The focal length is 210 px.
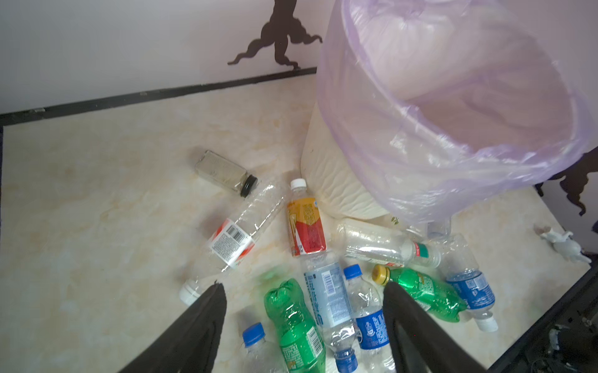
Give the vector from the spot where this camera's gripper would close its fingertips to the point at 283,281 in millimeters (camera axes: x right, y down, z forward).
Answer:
(-31, 117, 272)

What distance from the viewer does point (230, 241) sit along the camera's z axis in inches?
12.42

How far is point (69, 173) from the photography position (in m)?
0.358

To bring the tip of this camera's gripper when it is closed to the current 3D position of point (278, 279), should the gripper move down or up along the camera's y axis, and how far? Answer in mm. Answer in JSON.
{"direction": "down", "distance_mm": 115}

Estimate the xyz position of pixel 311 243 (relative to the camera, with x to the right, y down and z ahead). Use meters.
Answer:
(0.017, 0.100, 0.346)

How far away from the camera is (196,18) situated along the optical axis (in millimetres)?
392

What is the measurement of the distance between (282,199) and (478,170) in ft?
0.959

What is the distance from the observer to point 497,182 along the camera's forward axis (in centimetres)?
17.1

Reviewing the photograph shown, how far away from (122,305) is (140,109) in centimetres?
33.5

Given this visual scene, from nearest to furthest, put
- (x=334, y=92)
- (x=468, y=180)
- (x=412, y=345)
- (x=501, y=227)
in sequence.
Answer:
(x=412, y=345), (x=468, y=180), (x=334, y=92), (x=501, y=227)

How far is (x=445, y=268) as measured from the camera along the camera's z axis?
407mm

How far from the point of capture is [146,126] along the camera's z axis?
416 millimetres

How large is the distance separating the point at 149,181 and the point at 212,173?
0.390 ft

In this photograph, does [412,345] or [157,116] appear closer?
[412,345]

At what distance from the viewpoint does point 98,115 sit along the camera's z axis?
40.4 cm

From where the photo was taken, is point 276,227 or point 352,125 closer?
point 352,125

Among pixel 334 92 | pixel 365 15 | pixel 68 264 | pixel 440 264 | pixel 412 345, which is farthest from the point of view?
pixel 440 264

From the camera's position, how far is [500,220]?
1.716 ft

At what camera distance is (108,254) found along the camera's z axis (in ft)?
1.080

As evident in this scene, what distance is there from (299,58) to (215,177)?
0.388 meters

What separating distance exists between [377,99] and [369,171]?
0.074 m

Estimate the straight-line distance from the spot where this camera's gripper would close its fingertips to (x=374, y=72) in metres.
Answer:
0.158

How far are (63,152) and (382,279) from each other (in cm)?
60.0

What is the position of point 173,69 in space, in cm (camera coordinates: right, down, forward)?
(-27.5, -22.0, 44.7)

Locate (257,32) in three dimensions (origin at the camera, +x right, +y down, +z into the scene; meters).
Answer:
(-0.098, -0.306, 0.463)

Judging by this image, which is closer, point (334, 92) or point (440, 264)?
point (334, 92)

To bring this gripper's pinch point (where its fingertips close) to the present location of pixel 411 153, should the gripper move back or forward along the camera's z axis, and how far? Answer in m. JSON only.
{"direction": "forward", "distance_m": 0.077}
